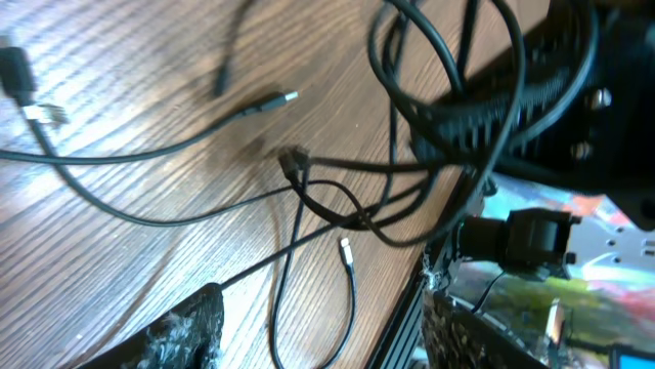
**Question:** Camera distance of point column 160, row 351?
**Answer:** 61 mm.

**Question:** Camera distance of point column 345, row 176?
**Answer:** 353 mm.

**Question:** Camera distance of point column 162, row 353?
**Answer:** 61 mm.

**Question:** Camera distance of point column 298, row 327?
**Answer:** 316 mm.

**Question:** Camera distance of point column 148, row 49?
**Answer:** 210 mm.

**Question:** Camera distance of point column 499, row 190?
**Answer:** 596 mm.

